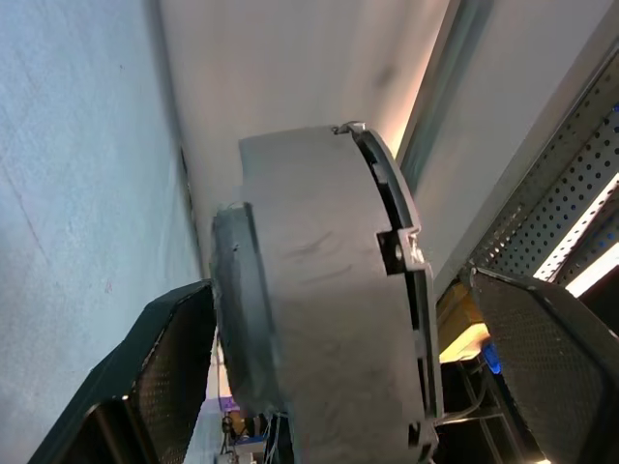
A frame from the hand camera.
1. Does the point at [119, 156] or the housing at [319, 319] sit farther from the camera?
point at [119, 156]
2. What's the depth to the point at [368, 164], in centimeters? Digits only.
9.0
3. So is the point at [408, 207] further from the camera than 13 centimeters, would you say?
No
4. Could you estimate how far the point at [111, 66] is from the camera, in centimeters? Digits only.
32.8
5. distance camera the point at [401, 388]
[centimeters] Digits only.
7.4
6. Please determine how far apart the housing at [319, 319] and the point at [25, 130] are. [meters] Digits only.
0.193
